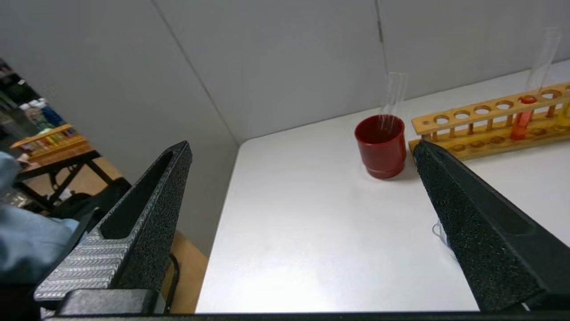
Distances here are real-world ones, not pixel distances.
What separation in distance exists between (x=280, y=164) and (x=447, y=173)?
56.6 centimetres

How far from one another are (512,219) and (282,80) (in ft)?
2.021

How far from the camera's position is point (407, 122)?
0.604 meters

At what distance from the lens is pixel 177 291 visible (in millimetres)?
1452

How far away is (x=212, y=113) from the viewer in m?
0.738

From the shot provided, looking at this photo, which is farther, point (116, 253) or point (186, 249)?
point (186, 249)

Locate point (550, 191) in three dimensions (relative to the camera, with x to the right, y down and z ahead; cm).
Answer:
(37.8, 4.7, 40.0)

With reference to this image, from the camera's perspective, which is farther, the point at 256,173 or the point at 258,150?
the point at 258,150

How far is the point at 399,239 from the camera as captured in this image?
431 mm

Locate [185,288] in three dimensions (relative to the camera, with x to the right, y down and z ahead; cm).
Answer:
(-49.0, 65.8, 144.8)

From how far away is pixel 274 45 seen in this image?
604mm

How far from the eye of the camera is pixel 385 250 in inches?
16.77

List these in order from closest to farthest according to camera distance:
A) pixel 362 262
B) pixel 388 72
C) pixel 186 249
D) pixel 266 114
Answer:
1. pixel 362 262
2. pixel 388 72
3. pixel 266 114
4. pixel 186 249

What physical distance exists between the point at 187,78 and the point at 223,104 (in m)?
0.103

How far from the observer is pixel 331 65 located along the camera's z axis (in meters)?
0.624

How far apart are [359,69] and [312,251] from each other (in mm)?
396

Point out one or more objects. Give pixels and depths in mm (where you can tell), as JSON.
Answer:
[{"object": "empty tube", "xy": [392, 100], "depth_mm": 653}, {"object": "red-filled tube", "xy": [524, 114], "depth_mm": 435}, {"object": "cup", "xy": [380, 140]}]

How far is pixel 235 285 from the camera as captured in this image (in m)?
0.478
